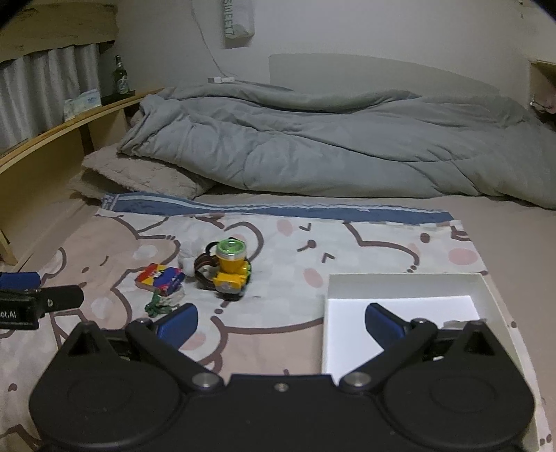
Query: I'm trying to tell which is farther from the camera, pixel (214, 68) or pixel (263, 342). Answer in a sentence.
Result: As for pixel (214, 68) and pixel (263, 342), the farther away is pixel (214, 68).
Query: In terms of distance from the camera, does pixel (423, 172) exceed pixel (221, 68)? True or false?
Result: False.
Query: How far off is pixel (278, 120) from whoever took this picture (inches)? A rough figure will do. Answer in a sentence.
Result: Pixel (278, 120) sits 31 inches from the camera.
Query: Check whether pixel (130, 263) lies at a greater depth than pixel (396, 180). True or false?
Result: False.
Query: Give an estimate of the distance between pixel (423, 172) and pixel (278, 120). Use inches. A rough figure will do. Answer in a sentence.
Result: The direct distance between pixel (423, 172) and pixel (278, 120) works out to 19 inches.
